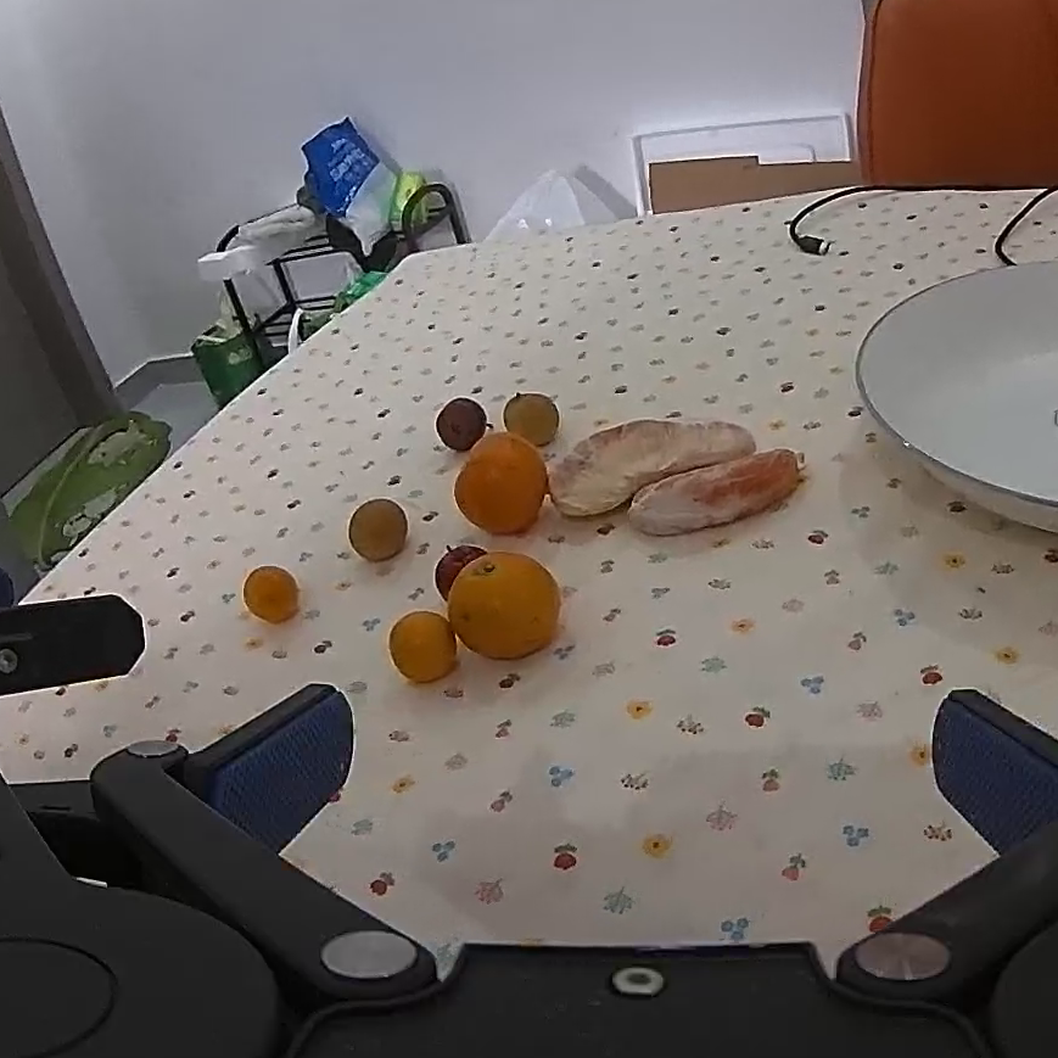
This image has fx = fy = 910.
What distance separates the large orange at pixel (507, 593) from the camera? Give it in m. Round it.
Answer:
Approx. 0.31 meters
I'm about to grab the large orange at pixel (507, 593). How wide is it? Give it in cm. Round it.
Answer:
Approx. 4 centimeters
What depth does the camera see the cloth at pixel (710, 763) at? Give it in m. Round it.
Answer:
Approx. 0.26 meters
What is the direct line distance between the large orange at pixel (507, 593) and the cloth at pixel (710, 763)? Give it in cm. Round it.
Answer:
Approx. 9 centimeters
